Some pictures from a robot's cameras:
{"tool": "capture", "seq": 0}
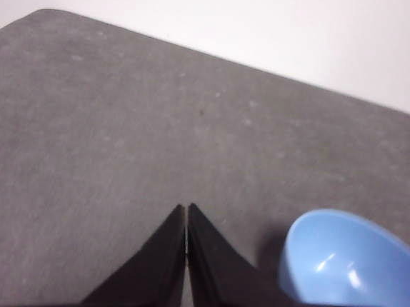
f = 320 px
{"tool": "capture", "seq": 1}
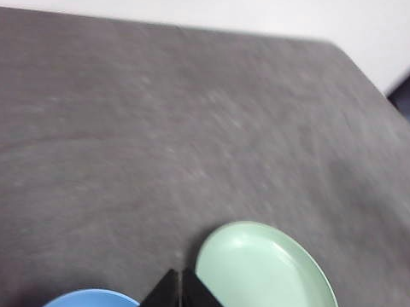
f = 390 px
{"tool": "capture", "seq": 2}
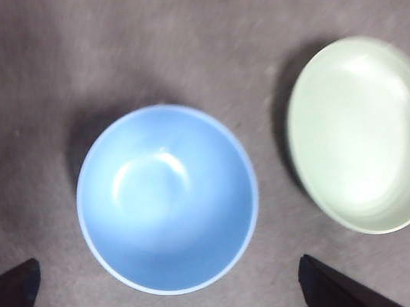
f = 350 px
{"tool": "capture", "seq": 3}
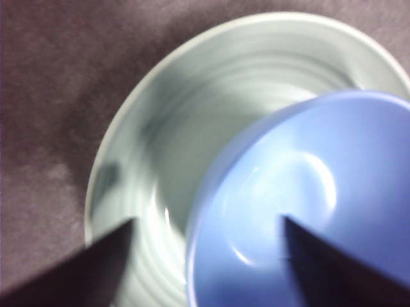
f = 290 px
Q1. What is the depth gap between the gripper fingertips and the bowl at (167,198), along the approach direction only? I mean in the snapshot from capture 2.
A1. 17.7 centimetres.

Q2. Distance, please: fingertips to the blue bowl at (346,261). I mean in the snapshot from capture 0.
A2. 23.7 centimetres.

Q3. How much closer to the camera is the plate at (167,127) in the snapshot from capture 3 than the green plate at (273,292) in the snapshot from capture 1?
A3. 35.0 centimetres.

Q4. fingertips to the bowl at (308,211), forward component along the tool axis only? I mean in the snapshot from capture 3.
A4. 5.3 centimetres.

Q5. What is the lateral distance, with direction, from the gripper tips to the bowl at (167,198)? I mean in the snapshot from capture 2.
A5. Left 0.4 centimetres.

